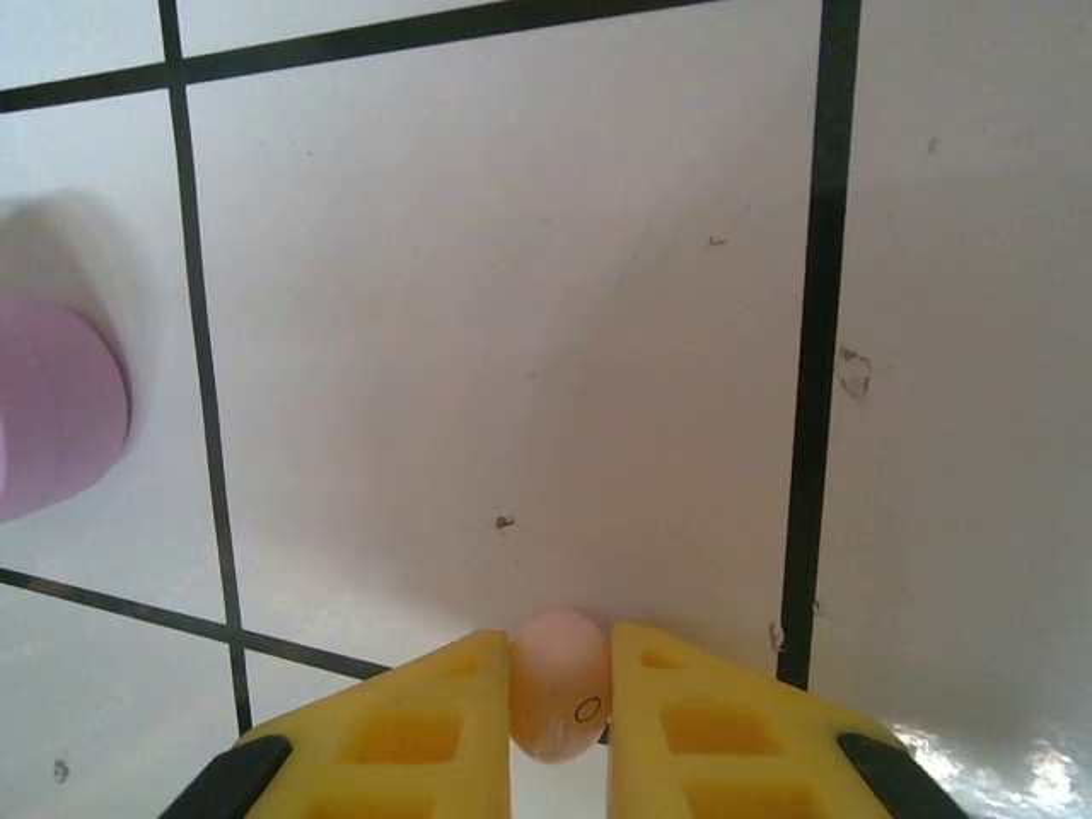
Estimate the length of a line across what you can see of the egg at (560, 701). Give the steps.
Real span ≈ 2.0 cm
Edge pixels: (560, 609), (560, 761)
Span in pixels = 761 - 609 = 152 px
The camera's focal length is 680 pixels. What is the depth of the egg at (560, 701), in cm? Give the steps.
Distance = focal length × real span / span in pixels = 680 × 2.0 / 152 = 8.9 cm
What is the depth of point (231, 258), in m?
0.111
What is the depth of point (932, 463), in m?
0.077
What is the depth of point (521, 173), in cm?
8.9
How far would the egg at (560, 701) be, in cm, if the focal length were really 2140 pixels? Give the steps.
Distance = focal length × real span / span in pixels = 2140 × 2.0 / 152 = 28.2 cm
